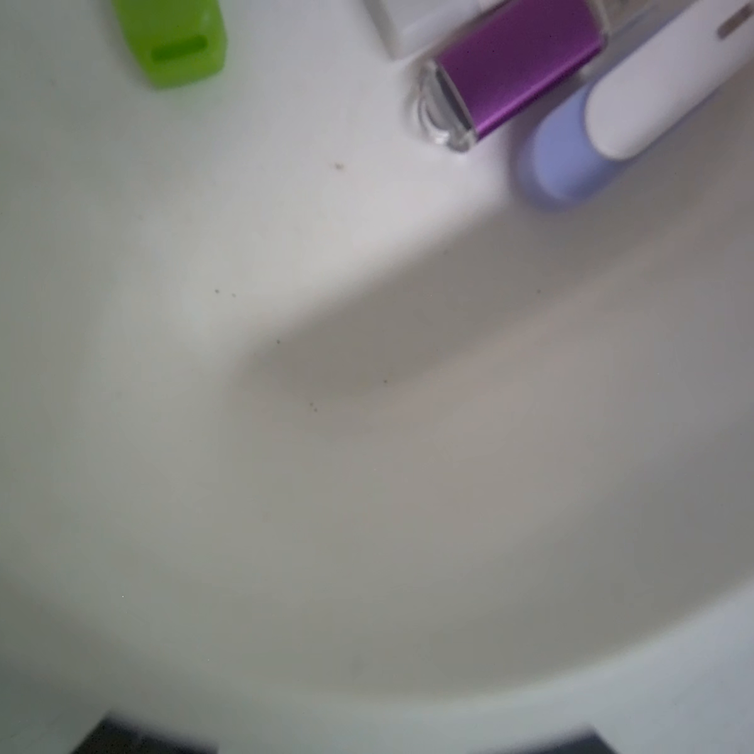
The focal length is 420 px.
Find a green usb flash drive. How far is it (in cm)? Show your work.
Position in the image: (174, 32)
Endpoints: (127, 43), (226, 43)
Span in pixels = 226 - 127 = 99 px
Physical span: about 1.7 cm
Depth = focal length * physical span / span in pixels = 420 * 1.7 / 99 = 7.2 cm
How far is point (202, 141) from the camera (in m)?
0.086
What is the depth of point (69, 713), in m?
0.096
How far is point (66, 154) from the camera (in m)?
0.084
